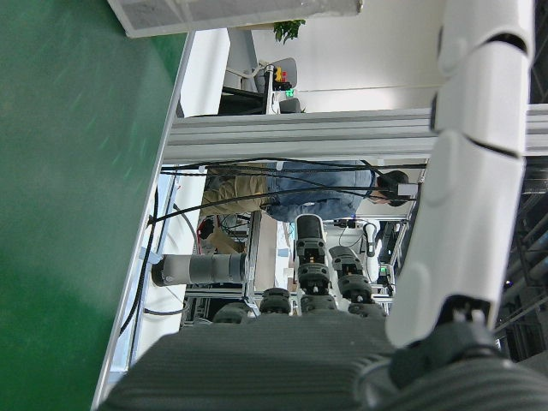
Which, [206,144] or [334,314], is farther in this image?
[206,144]

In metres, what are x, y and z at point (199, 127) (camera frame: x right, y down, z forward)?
(-0.103, -0.110, 0.538)

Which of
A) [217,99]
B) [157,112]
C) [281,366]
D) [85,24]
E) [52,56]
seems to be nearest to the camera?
[281,366]

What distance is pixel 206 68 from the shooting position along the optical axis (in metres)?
1.43

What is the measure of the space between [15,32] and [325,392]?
20.5 cm

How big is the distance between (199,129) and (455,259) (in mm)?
486

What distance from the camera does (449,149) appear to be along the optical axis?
9.0cm

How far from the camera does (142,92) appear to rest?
31.3cm

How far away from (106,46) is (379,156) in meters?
0.34

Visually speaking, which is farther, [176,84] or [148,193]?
[176,84]

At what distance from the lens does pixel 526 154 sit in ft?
1.57

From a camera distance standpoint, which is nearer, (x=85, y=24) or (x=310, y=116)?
(x=85, y=24)

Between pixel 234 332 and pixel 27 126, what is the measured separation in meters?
0.16

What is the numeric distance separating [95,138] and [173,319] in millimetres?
935

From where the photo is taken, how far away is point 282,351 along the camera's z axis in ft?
0.32

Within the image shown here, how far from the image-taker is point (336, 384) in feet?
0.28

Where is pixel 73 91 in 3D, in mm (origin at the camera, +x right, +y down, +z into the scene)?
(-115, -67, 226)

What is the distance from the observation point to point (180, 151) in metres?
0.53

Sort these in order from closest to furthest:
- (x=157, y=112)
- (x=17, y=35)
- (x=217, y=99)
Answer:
(x=17, y=35) < (x=157, y=112) < (x=217, y=99)

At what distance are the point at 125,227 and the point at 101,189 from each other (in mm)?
40

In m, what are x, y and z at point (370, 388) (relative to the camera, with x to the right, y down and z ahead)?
(0.020, 0.039, 0.085)

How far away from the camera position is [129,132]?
0.29 meters

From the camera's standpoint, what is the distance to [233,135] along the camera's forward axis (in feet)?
1.72
